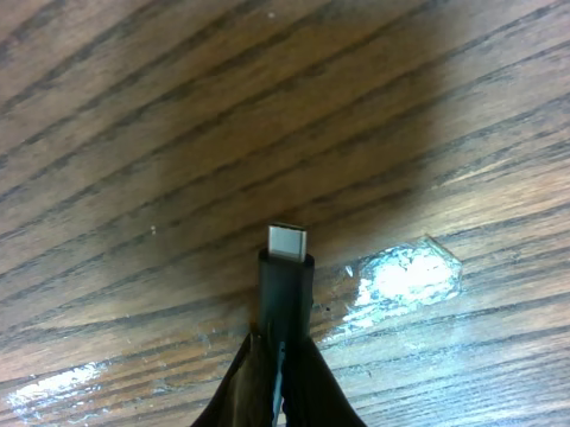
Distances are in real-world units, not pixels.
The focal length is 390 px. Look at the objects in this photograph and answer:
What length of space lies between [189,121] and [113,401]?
85 millimetres

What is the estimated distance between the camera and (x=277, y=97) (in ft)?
0.24

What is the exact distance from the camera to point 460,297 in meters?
0.09

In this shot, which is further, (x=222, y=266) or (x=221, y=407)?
(x=222, y=266)

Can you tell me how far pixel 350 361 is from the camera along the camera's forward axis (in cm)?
9.8

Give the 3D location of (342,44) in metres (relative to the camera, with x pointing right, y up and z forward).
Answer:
(0.010, 0.030, 0.069)

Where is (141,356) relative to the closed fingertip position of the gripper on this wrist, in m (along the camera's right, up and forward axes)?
(-0.039, -0.003, 0.007)

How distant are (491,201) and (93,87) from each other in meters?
0.08

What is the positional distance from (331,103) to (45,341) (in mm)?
95

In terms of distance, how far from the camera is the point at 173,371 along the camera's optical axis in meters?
0.10

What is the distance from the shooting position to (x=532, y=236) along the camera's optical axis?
81 mm

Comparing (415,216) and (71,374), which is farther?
(71,374)

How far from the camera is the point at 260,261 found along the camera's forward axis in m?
0.09

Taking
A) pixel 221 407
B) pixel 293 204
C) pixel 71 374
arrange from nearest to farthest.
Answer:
pixel 221 407, pixel 293 204, pixel 71 374

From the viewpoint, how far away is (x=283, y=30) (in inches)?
2.68

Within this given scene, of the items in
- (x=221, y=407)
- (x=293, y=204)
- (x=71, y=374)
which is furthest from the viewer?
(x=71, y=374)

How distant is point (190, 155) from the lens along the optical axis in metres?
0.08

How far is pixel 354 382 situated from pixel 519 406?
0.04 metres

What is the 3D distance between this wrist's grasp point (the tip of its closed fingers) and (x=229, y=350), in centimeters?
1.6

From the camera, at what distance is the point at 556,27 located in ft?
0.21

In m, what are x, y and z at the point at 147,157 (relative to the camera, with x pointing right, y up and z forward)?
(-0.028, 0.012, 0.079)

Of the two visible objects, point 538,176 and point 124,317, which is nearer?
point 538,176

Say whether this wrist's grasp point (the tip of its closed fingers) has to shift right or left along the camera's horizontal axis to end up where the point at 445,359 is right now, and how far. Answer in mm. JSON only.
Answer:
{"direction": "right", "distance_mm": 40}

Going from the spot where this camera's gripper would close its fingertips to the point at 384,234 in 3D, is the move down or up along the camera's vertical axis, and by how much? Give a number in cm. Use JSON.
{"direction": "up", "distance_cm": 3.0}

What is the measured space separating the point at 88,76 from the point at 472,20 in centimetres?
7.1

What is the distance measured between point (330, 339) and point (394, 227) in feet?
0.11

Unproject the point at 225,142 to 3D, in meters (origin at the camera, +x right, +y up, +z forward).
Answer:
(-0.012, 0.014, 0.077)
